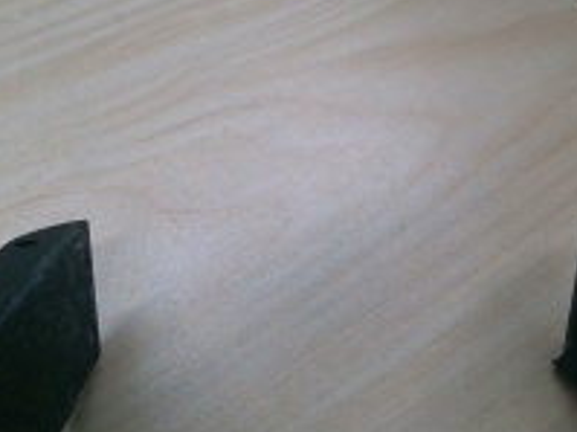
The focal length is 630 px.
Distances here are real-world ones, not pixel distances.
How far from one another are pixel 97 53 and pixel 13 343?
83 mm

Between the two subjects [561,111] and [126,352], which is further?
[561,111]

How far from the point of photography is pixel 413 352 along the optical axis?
0.102 metres

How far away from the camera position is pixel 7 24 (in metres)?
0.139

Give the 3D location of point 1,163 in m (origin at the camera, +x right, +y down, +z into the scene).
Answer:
(-0.055, -0.010, 0.120)

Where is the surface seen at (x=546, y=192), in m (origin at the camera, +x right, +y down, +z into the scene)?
(0.048, -0.004, 0.117)

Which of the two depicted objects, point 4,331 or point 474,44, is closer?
point 4,331

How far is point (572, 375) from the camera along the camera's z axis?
0.098 metres

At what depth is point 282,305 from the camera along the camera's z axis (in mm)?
106

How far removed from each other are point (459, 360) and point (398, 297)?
0.014 m

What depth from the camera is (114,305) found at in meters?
0.106

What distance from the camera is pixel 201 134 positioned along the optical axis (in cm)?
12.4

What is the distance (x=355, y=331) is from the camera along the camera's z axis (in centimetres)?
10.3

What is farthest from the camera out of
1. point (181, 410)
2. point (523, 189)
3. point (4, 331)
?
point (523, 189)

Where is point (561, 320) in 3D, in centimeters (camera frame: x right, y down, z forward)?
(4.5, 1.7, 10.5)

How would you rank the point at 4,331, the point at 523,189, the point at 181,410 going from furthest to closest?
the point at 523,189 → the point at 181,410 → the point at 4,331

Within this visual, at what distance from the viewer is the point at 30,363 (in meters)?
0.072

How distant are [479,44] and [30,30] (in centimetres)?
9.8

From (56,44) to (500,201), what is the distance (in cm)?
9.7

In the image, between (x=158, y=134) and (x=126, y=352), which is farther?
(x=158, y=134)

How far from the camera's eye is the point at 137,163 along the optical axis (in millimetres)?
120

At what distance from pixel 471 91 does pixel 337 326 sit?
58mm

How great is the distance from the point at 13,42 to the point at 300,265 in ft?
0.268
